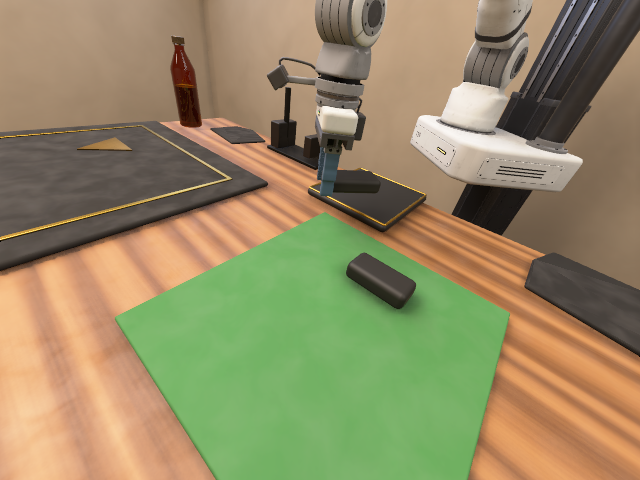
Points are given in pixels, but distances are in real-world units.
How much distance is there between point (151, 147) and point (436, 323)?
734 millimetres

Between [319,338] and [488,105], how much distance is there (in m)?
0.724

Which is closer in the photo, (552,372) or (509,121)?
(552,372)

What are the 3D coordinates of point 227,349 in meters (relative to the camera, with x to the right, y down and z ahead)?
(-0.095, 0.112, 0.261)

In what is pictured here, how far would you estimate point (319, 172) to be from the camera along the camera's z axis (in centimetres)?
46.7

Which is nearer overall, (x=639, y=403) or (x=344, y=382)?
(x=344, y=382)

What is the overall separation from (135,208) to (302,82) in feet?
1.100

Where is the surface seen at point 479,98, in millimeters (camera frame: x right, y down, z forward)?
(413, -367, 661)

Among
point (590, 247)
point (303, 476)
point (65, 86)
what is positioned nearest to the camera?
point (303, 476)

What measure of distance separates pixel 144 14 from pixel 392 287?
7.701 feet

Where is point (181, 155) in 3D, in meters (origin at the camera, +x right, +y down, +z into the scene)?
(-0.339, -0.207, 0.624)

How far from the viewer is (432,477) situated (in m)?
0.201

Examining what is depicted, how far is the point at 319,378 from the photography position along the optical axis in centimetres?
25.0

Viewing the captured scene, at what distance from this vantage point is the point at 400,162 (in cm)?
136.1

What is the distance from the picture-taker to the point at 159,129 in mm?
756

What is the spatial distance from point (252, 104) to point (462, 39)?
1421mm

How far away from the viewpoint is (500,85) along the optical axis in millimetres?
648

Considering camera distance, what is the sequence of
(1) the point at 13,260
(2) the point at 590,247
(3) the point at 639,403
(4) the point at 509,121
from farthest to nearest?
(2) the point at 590,247
(4) the point at 509,121
(1) the point at 13,260
(3) the point at 639,403

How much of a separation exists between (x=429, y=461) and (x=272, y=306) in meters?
0.205

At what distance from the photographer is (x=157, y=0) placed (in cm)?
165.7

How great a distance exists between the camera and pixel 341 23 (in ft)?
0.967

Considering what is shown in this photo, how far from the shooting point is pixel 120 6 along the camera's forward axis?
1.546 meters

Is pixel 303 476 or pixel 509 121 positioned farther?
pixel 509 121
